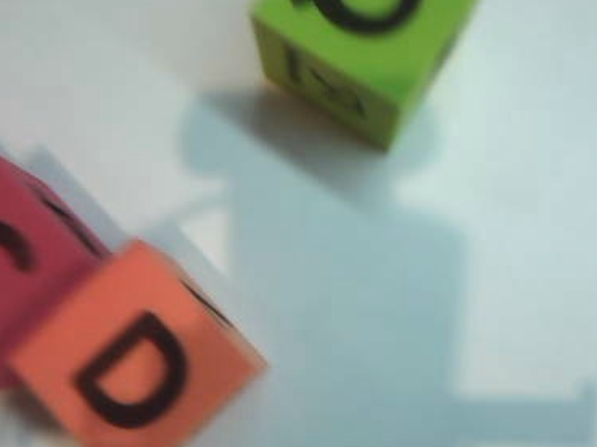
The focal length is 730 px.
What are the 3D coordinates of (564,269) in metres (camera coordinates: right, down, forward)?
(0.089, 0.016, 0.251)

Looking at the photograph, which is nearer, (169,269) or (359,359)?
(169,269)

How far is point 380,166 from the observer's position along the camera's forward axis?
0.258 metres

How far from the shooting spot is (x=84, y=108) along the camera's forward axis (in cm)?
26.4

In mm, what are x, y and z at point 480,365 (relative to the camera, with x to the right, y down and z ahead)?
(61, 48, 247)

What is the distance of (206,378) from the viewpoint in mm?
200

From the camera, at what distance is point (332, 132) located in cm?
26.0

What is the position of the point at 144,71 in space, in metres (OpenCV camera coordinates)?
(-0.056, -0.055, 0.265)

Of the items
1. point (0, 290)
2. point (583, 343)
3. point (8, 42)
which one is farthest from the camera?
point (8, 42)

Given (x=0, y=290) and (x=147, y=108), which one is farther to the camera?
(x=147, y=108)

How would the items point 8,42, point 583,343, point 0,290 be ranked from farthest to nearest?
1. point 8,42
2. point 583,343
3. point 0,290

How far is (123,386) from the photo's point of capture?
0.659ft

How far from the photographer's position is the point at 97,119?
10.36 inches

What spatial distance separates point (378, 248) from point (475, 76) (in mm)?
68

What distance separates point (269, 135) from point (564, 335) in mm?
121

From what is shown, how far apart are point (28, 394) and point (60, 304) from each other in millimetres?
66

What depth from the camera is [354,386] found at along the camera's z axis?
0.248m

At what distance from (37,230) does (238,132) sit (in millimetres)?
83

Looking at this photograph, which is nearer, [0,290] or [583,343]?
[0,290]

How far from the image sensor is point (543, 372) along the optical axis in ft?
0.809

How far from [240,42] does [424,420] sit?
0.147 meters

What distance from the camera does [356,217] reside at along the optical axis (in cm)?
25.6

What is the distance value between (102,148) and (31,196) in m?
0.056
